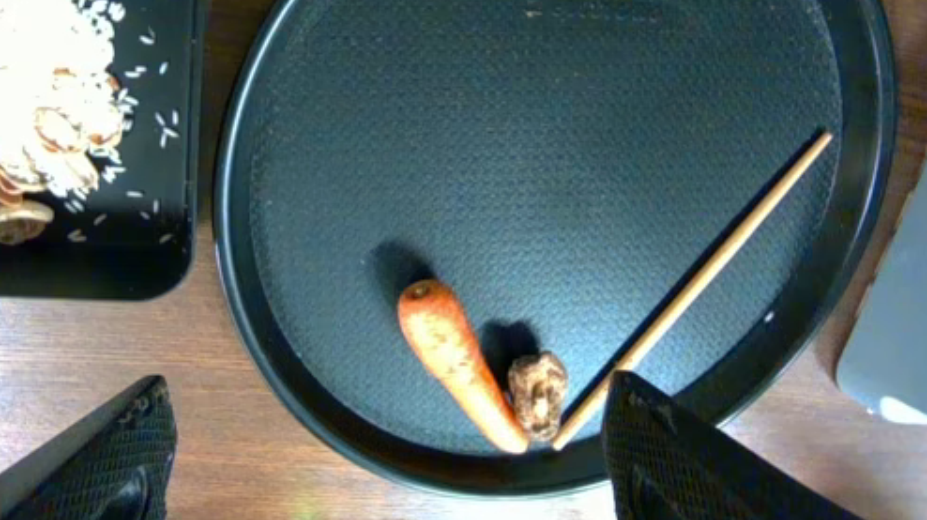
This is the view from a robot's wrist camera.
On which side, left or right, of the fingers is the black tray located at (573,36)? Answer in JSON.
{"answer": "right"}
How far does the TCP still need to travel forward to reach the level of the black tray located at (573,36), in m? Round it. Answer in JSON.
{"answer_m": 0.23}
